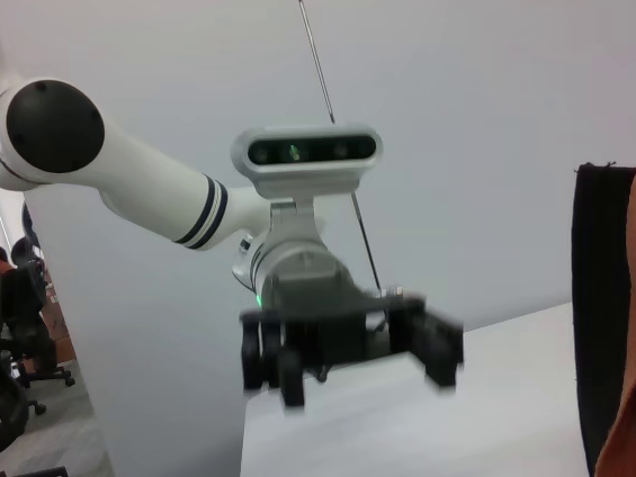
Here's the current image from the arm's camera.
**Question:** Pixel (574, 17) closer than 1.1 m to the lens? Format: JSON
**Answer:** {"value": true}

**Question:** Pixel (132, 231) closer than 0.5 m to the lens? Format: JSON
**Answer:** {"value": false}

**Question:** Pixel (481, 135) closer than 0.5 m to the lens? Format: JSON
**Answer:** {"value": false}

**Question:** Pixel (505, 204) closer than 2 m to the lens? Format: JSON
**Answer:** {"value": true}

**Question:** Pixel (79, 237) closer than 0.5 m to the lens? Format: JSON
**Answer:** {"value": false}

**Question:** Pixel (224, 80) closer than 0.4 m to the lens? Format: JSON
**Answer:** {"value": false}

